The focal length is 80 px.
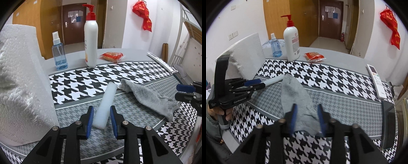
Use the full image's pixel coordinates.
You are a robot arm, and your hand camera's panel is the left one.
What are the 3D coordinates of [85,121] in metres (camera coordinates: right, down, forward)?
(-0.019, 0.039, 0.082)

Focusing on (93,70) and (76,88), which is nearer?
(76,88)

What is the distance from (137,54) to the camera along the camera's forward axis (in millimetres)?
361

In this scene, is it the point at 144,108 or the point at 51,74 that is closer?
the point at 144,108

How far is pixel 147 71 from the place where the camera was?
0.832ft

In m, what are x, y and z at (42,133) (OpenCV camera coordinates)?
(-0.085, 0.066, 0.071)

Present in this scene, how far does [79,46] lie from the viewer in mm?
2664

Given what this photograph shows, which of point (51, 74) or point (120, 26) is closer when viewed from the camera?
point (51, 74)

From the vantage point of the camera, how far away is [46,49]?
95.3cm

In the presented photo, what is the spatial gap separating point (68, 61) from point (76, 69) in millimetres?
73

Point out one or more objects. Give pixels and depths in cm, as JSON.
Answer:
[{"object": "white translucent foam bar", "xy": [107, 104], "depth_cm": 14.2}]

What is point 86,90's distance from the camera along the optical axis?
0.18 m

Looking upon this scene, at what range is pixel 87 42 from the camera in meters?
0.18

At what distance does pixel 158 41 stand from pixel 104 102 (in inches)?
82.43

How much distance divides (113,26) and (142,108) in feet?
5.29

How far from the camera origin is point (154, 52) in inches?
57.94

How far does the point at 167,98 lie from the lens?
16.0 cm

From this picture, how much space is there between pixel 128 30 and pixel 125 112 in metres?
1.35
